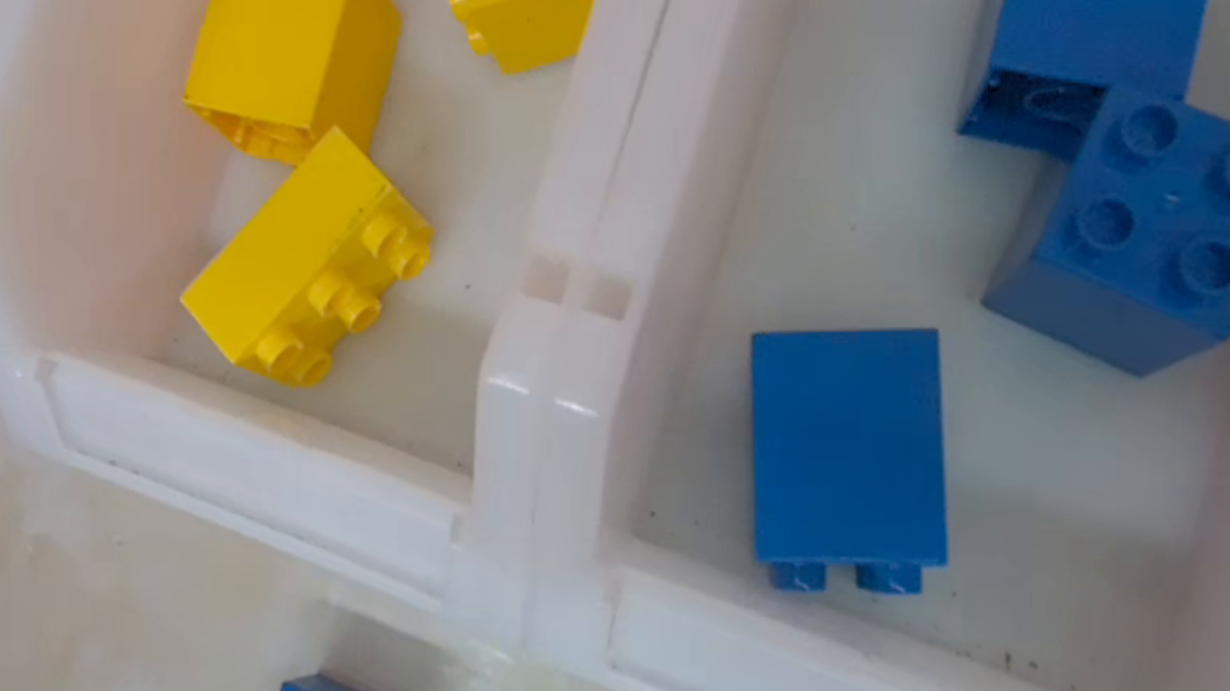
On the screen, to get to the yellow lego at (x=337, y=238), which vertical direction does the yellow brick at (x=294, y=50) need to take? Down.
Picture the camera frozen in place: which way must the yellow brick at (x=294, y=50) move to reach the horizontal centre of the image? Right.
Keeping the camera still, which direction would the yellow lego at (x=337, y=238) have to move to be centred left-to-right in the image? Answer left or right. Right.
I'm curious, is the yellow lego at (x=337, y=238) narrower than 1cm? No.
